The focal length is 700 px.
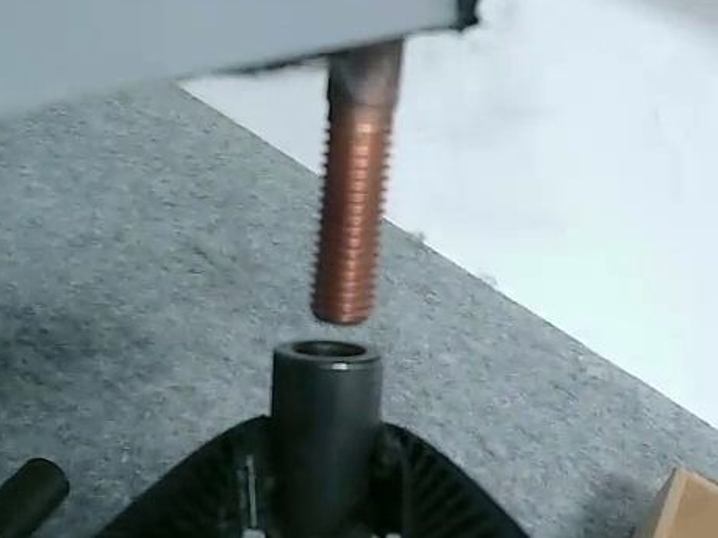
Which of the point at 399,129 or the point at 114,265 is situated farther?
the point at 399,129

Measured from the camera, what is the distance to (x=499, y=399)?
39.5cm

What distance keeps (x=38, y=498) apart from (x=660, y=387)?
1.260 ft

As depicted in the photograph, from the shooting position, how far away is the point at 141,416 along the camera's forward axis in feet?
0.955

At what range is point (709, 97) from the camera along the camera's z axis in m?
0.409

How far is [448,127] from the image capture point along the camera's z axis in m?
0.506

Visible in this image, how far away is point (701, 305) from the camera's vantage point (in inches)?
17.24

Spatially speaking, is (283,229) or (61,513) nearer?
(61,513)

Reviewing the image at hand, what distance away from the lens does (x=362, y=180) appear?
94 millimetres

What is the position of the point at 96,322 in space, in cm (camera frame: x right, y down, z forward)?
(-12.3, 2.5, 33.0)

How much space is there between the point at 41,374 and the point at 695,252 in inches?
14.53

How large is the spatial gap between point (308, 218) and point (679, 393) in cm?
27.6

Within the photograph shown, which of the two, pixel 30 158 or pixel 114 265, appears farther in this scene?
pixel 30 158

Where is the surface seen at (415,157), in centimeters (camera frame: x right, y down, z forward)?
(4.2, -8.3, 52.6)

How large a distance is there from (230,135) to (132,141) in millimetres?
97

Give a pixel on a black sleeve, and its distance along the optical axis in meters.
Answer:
(326, 429), 0.110 meters

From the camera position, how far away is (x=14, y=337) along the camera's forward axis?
0.306 m

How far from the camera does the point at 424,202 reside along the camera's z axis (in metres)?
0.531
